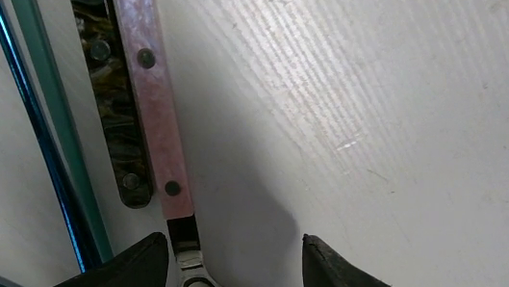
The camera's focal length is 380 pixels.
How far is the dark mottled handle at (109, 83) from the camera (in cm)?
13.0
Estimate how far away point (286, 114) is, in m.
0.145
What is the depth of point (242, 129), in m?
0.146
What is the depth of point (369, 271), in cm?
17.3
